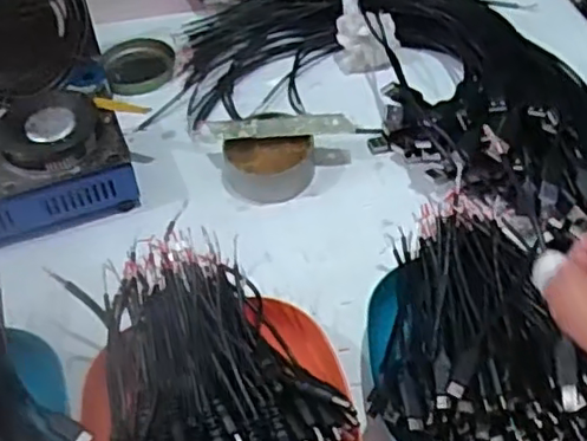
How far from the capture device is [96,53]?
63.0cm

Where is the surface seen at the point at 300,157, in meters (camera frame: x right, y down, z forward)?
(0.005, -0.043, 0.517)

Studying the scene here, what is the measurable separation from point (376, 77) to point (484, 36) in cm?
8.9

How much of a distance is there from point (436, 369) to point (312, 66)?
0.33 meters

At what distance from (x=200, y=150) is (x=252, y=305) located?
0.18 metres

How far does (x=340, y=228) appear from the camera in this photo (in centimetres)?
50.4

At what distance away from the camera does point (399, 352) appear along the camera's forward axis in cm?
38.6

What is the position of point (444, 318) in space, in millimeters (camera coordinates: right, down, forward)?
(79, 51, 392)

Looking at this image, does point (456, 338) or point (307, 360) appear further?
point (307, 360)

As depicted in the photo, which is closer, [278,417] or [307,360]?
[278,417]

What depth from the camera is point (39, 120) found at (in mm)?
506

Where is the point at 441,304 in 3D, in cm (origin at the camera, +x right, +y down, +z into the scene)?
(7.8, 4.5, 39.9)

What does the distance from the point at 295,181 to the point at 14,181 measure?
19.1 centimetres

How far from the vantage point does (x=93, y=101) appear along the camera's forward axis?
1.715ft

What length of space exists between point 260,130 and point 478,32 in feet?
0.62

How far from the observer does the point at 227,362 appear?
1.223ft

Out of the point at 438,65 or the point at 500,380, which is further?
the point at 438,65

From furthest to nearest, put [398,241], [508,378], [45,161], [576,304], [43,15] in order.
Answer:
[43,15], [45,161], [398,241], [508,378], [576,304]

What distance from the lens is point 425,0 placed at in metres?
0.61

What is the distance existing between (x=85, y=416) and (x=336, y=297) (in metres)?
0.17

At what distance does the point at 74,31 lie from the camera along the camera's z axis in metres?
0.60

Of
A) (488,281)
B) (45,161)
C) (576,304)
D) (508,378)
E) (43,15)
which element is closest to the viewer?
(576,304)

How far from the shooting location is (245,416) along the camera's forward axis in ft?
1.17
